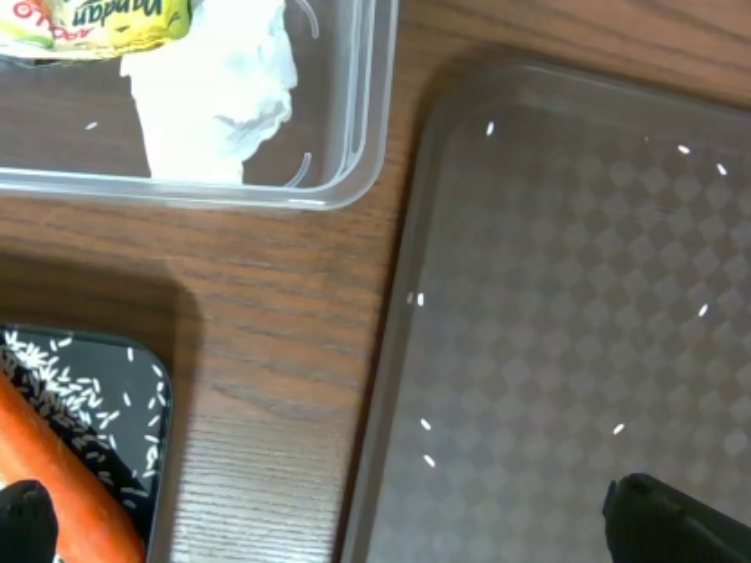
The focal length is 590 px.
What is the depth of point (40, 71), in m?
0.262
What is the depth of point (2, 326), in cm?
26.2
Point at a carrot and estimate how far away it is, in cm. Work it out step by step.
Position in the image: (98, 545)
Opposite edges: (0, 473), (52, 434)
Size in pixels = sqrt((52 - 0)**2 + (473 - 434)**2) = 65 px
Physical size ~ 2.6 cm
Distance = focal length * physical size / size in pixels = 590 * 2.6 / 65 = 23.6 cm
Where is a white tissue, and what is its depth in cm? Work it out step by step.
Position in the image: (213, 81)
Opposite edges: (132, 80), (296, 80)
Size in pixels = 296 - 132 = 164 px
Physical size ~ 7.0 cm
Distance = focal length * physical size / size in pixels = 590 * 7.0 / 164 = 25.2 cm
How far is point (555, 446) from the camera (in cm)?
28.9
